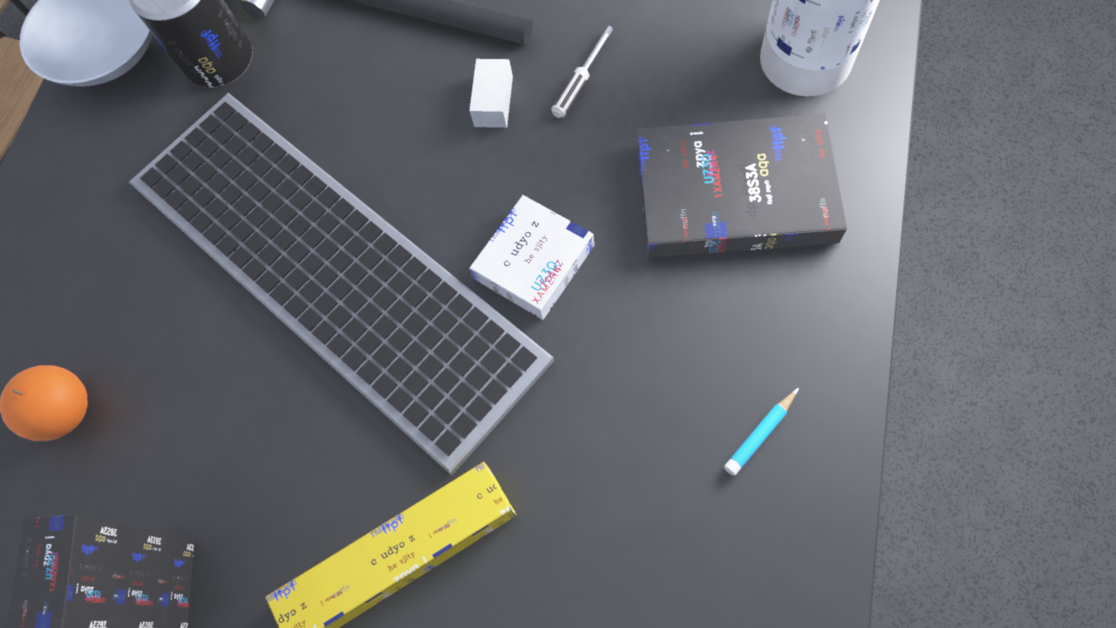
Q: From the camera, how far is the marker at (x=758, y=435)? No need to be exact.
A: From the viewpoint of this photo, the marker at (x=758, y=435) is 0.69 meters away.
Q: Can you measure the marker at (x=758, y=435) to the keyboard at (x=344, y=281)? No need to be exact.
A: As the crow flies, the marker at (x=758, y=435) to the keyboard at (x=344, y=281) is 0.38 meters.
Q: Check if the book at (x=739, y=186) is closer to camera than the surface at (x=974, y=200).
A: yes
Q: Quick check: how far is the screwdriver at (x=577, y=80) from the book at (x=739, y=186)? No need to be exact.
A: In the real scene, the screwdriver at (x=577, y=80) and the book at (x=739, y=186) are separated by 0.19 meters, point to point.
